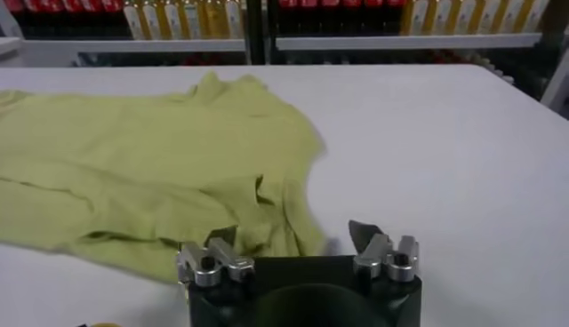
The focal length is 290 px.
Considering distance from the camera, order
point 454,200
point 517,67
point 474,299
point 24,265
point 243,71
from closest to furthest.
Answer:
1. point 474,299
2. point 24,265
3. point 454,200
4. point 243,71
5. point 517,67

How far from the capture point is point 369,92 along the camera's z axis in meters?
0.477

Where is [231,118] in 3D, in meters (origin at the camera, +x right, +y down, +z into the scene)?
(-0.078, -0.070, 0.413)

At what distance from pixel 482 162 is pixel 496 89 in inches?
8.89

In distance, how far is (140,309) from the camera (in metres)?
0.206

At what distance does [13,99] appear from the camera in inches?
18.34

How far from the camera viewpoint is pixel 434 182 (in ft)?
1.004

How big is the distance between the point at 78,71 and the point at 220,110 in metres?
0.371

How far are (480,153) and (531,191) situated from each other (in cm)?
6.8

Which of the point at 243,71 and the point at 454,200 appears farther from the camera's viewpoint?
the point at 243,71

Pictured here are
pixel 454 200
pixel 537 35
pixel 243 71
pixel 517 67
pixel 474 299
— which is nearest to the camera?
pixel 474 299

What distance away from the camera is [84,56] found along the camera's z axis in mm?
1280

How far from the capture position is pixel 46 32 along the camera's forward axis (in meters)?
1.072

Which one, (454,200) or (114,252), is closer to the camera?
(114,252)

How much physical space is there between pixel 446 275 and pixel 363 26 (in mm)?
988

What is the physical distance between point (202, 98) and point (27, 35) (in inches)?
43.86

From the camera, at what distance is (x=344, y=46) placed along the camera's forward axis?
40.10 inches

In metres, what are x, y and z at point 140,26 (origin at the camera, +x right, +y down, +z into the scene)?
(-0.522, -0.509, 1.038)

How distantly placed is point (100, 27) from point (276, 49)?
653 mm

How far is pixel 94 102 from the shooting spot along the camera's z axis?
0.466m

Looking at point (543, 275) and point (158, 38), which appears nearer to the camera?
point (543, 275)

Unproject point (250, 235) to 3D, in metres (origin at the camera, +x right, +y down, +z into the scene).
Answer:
(-0.032, 0.059, 0.259)

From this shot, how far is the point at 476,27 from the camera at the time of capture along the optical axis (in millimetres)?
988
